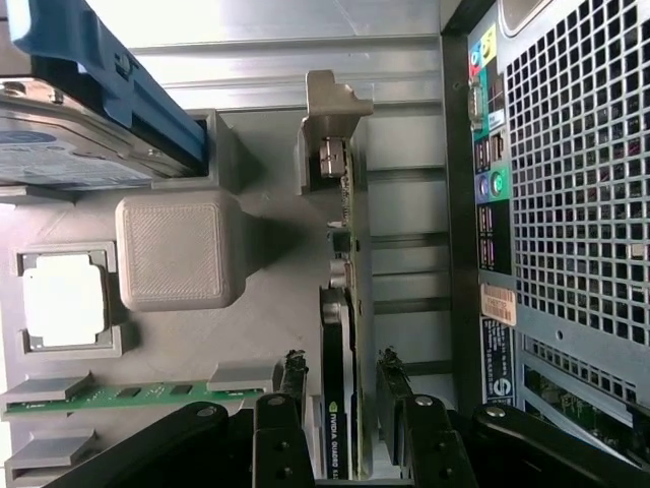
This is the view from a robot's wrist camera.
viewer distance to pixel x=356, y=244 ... 159 millimeters.
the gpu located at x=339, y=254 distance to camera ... 168 millimeters.
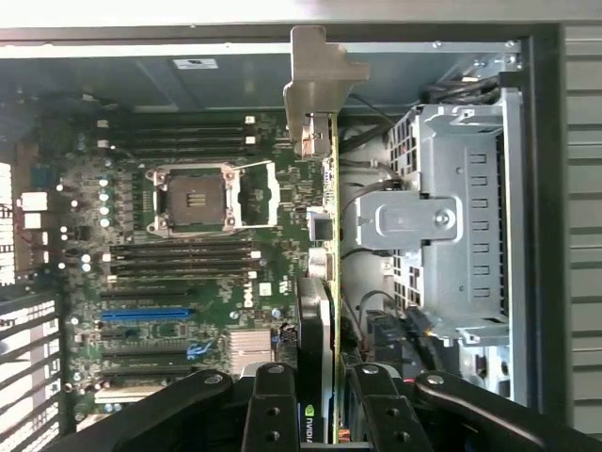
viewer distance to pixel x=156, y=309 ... 383 millimeters.
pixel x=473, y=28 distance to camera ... 244 millimeters.
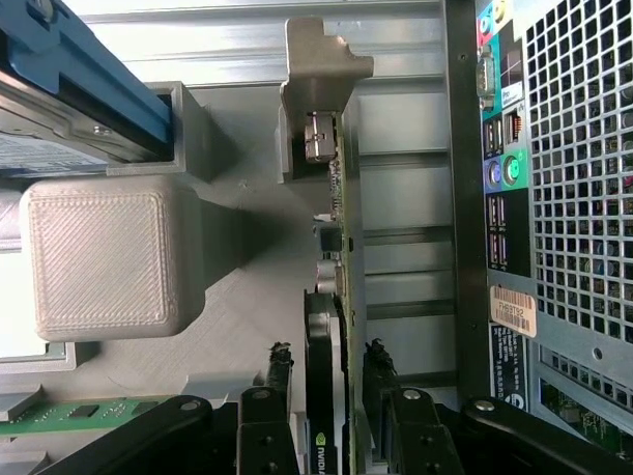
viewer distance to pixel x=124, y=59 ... 210 millimeters.
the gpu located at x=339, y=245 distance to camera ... 134 millimeters.
